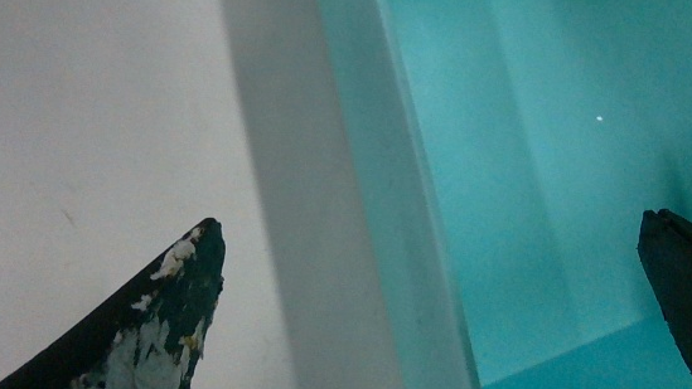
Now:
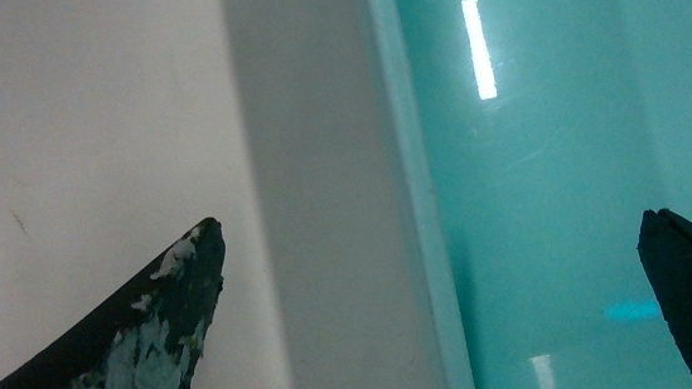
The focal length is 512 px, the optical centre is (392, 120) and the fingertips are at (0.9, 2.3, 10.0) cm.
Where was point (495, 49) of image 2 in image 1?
[426, 88]
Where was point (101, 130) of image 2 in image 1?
[136, 146]
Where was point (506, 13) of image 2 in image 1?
[431, 63]
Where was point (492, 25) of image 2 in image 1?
[425, 73]
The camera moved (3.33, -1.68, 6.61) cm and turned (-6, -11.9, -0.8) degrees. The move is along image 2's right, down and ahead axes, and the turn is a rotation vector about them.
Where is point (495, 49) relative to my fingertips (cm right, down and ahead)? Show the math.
In image 1: (426, 88)
Lens distortion: small
Corrected for the turn = (426, 88) rotated by (6, 11.9, 0.8) degrees = (538, 32)
Parallax in x = 538 - 495 = 43 px
Pixels from centre = 538 - 392 = 146 px
Depth = (focal length * move right - pixels from centre * move ahead) / parallax = (512 * 3.33 - 146 * 6.61) / 43 = (1704.96 - 965.06) / 43 = 739.9 / 43 = 17.2 cm
Right of the camera = (x - centre x) * depth / focal length = (495 - 392) * 17.2 / 512 = 3.5 cm
Down from the camera = (y - centre y) * depth / focal length = (49 - 120) * 17.2 / 512 = -2.4 cm
From the fingertips = (right, down, depth) - fingertips = (3.5, -2.4, 17.2) - (0.9, 2.3, 10.0) = (2.6, -4.7, 7.2) cm
Would the fingertips close on that exact spot? no
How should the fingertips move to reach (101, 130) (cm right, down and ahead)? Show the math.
In image 1: (136, 146)
Lens distortion: small
Corrected for the turn = (136, 146) rotated by (6, 11.9, 0.8) degrees = (258, 90)
Parallax in x = 258 - 101 = 157 px
Pixels from centre = 258 - 392 = -134 px
Depth = (focal length * move right - pixels from centre * move ahead) / parallax = (512 * 3.33 - (-134) * 6.61) / 157 = (1704.96 - (-885.74)) / 157 = 2590.7 / 157 = 16.5 cm
Right of the camera = (x - centre x) * depth / focal length = (101 - 392) * 16.5 / 512 = -9.4 cm
Down from the camera = (y - centre y) * depth / focal length = (130 - 120) * 16.5 / 512 = 0.3 cm
From the fingertips = (right, down, depth) - fingertips = (-9.4, 0.3, 16.5) - (0.9, 2.3, 10.0) = (-10.3, -2.0, 6.5) cm
Would the fingertips close on that exact spot? no
